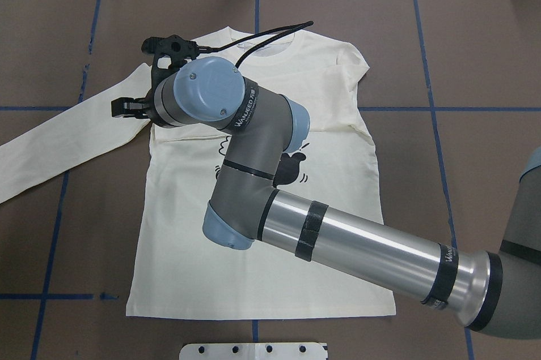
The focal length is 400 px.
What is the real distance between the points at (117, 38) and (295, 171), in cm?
54.5
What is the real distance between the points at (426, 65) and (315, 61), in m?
0.264
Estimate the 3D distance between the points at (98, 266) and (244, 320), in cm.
30.1
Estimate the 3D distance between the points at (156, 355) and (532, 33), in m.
1.115
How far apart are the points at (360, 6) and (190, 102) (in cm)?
71.2
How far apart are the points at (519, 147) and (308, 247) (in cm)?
64.0
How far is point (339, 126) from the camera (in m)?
0.868
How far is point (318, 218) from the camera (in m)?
0.502
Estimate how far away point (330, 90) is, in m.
0.902
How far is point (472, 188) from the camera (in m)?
0.835
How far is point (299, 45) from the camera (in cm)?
95.5
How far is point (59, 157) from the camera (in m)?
0.850
